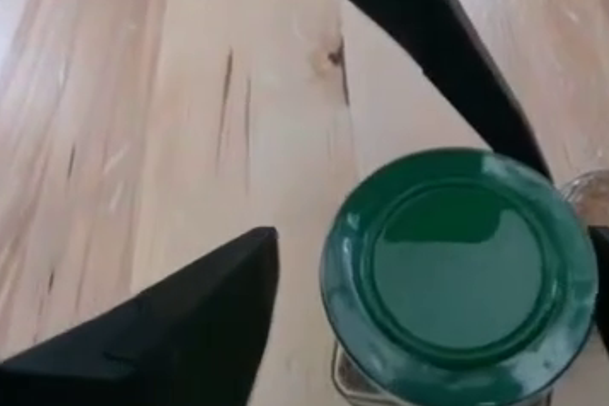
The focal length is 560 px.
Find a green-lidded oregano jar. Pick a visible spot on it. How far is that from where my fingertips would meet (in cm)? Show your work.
Where the fingertips would meet: at (437, 258), depth ≈ 10.9 cm
Green-lidded oregano jar: at (458, 284), depth ≈ 8.9 cm
Forward = object depth - fingertip depth = 8.9 - 10.9 = -2.0 cm
Right of the fingertips ≈ 0.1 cm
Down from the fingertips ≈ 0.1 cm
Straight-line distance = √(forward² + right² + down²) = √((-2.0)² + 0.1² + 0.1²) = 2.0 cm
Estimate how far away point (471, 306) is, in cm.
8.6
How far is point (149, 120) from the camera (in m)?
0.243
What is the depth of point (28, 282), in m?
0.209
